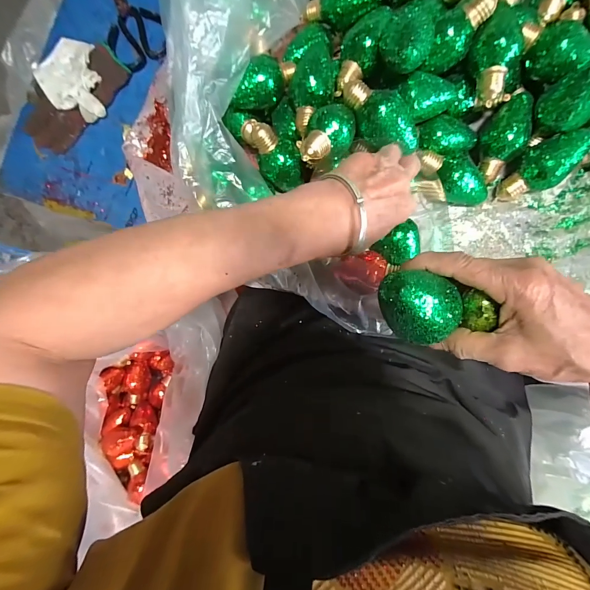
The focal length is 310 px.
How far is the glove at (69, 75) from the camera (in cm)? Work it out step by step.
Opposite edges: (86, 42), (86, 122)
Actual size ≈ 12.5 cm
Apparent size = 122 - 42 = 80 px
Depth = focal length * actual size / apparent size = 310 * 12.5 / 80 = 48.4 cm
